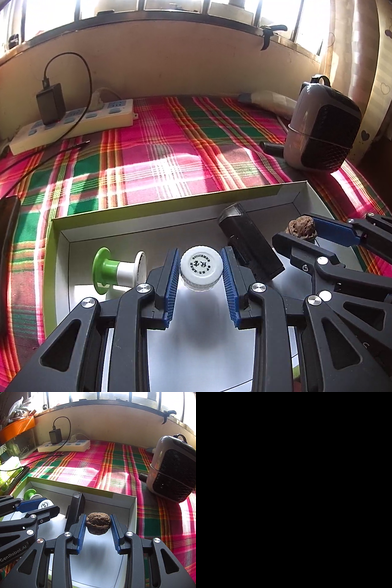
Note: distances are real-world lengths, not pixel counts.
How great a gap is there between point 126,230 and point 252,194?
111mm

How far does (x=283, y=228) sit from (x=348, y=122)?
0.177 meters

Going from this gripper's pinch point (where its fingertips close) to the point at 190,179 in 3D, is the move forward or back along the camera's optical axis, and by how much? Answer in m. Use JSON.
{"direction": "forward", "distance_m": 0.074}

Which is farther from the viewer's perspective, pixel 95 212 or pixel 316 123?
pixel 316 123

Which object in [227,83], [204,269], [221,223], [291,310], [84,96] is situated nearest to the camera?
[291,310]

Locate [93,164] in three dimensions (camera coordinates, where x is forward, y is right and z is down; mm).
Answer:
(203, -127, -40)

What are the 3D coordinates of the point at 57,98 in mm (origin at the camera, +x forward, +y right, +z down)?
(214, -233, -168)

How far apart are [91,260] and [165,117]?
0.861 ft

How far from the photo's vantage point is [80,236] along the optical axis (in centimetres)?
13.1

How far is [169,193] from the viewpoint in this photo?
18.4 centimetres

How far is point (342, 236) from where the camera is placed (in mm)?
110

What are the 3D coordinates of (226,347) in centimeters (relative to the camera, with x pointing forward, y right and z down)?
(9.5, 2.0, 10.4)

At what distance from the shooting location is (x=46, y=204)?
0.156 m

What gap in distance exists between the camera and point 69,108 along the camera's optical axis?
0.305m

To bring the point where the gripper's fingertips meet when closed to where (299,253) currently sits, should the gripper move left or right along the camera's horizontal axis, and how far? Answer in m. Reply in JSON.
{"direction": "right", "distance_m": 0.065}

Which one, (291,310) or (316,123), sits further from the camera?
(316,123)

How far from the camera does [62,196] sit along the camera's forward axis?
16.6cm

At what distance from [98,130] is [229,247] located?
26.9cm

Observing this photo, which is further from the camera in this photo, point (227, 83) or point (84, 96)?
point (227, 83)

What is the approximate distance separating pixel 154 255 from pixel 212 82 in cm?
42.0

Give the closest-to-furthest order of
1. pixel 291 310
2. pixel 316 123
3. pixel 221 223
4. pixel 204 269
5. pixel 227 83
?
pixel 291 310 < pixel 204 269 < pixel 221 223 < pixel 316 123 < pixel 227 83

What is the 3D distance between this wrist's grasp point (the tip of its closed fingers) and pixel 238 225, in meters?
0.036

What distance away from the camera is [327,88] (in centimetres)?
15.7

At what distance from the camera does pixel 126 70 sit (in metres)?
0.309

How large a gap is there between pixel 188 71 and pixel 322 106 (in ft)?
1.025

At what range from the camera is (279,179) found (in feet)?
0.734

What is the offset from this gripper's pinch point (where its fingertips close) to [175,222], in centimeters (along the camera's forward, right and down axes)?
(2.3, -1.9, -2.0)
